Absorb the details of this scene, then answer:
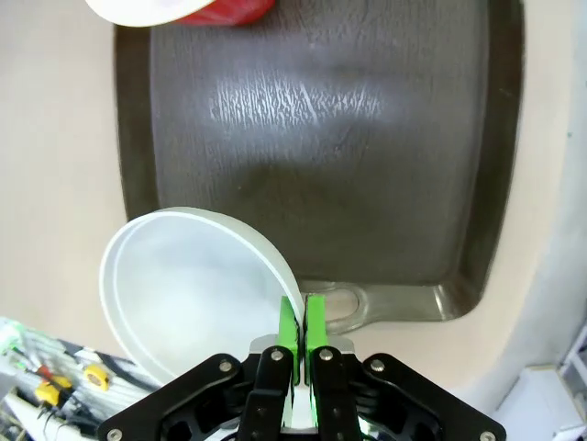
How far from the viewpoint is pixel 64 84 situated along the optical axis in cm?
22.7

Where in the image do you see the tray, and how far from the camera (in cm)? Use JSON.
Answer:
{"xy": [367, 138], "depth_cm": 22.0}

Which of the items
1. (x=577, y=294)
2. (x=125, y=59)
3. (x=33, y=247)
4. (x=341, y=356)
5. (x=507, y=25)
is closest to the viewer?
(x=341, y=356)

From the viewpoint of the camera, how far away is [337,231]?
0.820 feet

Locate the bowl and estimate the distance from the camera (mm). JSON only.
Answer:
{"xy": [184, 286], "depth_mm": 172}

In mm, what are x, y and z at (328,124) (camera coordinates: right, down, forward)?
(24, -70, 219)

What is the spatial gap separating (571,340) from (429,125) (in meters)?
1.986

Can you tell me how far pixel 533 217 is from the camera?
232mm

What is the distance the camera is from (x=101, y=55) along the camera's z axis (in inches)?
8.46

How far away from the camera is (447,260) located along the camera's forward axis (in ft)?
0.819

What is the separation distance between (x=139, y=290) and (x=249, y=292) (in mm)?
62

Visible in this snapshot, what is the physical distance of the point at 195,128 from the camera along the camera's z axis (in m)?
0.230

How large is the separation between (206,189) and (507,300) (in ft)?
0.936

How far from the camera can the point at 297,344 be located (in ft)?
0.393

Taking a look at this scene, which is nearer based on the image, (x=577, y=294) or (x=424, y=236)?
(x=424, y=236)

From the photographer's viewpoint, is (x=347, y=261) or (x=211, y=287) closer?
(x=211, y=287)

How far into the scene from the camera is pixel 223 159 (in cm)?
23.7

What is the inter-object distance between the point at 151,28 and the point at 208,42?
1.99 inches

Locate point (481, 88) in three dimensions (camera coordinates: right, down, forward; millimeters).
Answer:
(133, -99, 195)
